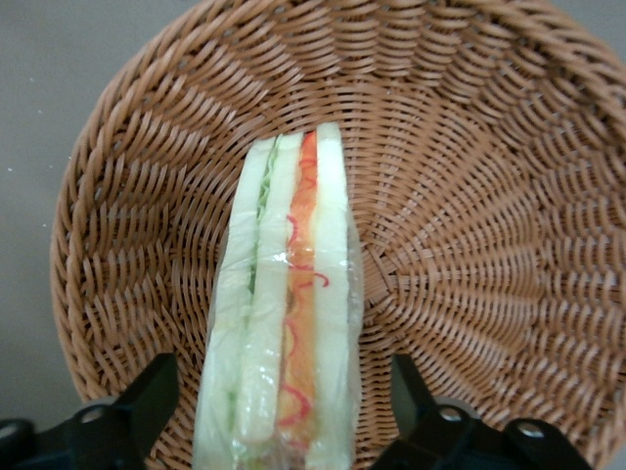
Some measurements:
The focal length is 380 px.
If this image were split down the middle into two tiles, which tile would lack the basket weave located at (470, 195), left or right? Left
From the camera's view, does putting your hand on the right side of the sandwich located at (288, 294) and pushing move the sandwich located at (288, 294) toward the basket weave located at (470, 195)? No
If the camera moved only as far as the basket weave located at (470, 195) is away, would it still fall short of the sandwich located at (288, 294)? No
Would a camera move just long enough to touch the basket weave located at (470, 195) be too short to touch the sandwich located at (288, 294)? No
